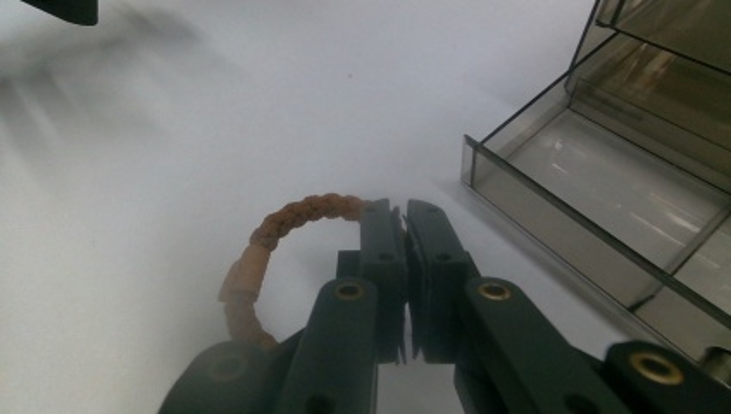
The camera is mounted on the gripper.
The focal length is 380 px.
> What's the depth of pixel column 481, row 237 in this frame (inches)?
6.0
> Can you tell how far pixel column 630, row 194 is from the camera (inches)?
6.0
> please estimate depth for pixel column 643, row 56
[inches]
6.6
